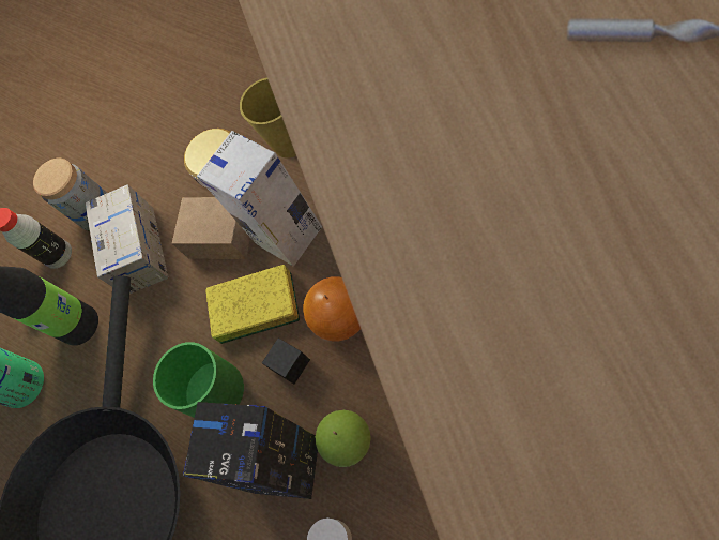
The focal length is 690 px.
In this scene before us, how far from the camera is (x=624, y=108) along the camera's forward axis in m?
0.255

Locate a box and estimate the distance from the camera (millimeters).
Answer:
(125,239), 919 millimeters

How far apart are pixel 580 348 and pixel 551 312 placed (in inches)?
0.61

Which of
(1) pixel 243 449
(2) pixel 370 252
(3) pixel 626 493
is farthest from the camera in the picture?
(1) pixel 243 449

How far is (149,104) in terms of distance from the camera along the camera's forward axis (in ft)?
3.611

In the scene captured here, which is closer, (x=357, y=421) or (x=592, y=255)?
(x=592, y=255)

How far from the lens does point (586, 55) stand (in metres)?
0.268

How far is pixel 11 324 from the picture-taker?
99.7cm

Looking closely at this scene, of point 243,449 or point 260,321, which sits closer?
point 243,449

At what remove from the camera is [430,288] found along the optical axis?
24.5 cm

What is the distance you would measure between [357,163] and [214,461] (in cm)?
45.9

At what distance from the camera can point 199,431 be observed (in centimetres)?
66.6

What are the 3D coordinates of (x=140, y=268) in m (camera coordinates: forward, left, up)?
(0.921, 0.292, 0.002)

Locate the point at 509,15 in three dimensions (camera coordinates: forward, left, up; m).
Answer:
(0.284, -0.062, 0.105)

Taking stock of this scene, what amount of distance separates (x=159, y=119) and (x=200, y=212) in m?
0.241

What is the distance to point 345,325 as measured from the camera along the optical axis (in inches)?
32.06

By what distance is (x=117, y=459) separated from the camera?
87.3cm

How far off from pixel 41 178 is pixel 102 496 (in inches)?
16.89
